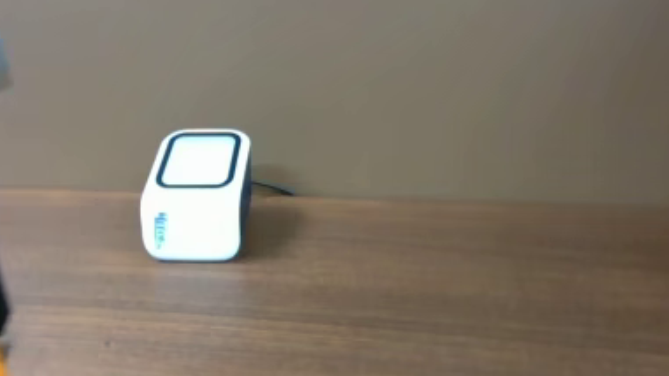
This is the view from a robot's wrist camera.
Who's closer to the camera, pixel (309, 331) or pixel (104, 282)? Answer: Pixel (309, 331).
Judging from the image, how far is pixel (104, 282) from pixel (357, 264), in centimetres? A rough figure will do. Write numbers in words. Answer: Twenty-two centimetres.
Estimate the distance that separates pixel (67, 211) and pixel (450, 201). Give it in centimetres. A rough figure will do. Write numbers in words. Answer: Forty-two centimetres.
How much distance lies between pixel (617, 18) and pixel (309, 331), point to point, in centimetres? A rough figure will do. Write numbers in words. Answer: Forty-one centimetres.
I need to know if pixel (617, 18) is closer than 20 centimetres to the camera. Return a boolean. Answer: False
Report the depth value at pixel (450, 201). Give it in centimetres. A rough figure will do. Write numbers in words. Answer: Sixty-three centimetres.
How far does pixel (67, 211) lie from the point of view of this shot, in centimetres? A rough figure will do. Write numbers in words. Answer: Sixty-one centimetres.
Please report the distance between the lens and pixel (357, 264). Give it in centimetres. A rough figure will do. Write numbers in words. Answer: Fifty-one centimetres.
